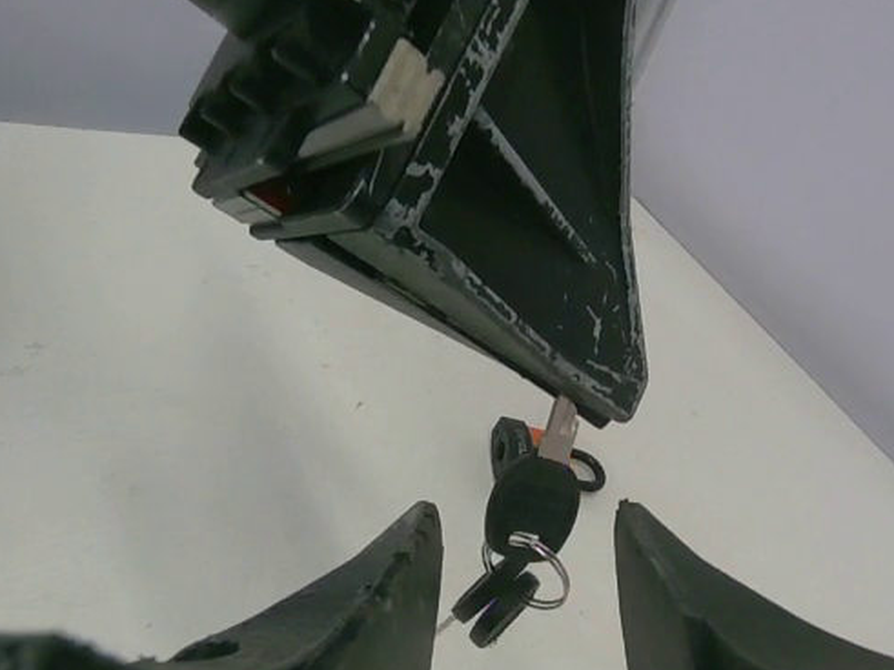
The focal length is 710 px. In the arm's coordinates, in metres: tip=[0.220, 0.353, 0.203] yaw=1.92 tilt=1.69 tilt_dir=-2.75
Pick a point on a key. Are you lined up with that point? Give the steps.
Key: pixel (536, 508)
Spot straight below the gripper: (515, 543)
Offset right in the image ≈ 0.004 m
Offset up in the image ≈ 0.007 m
Image right, in the arm's axes = (cos(yaw), sin(yaw)) = (cos(1.92), sin(1.92)) = (-0.342, 0.940)
Image up, in the arm's axes = (-sin(yaw), cos(yaw)) = (-0.940, -0.342)
Move = offset right × image right + offset up × image up = 0.004 × (-0.342, 0.940) + 0.007 × (-0.940, -0.342) = (-0.008, 0.001) m
Goal = tip + move = (0.220, 0.353) + (-0.008, 0.001) = (0.212, 0.354) m
Length of the move = √((-0.008)² + 0.001²) = 0.008 m
Lined up (within 0.02 m)? 0.008 < 0.02, so yes
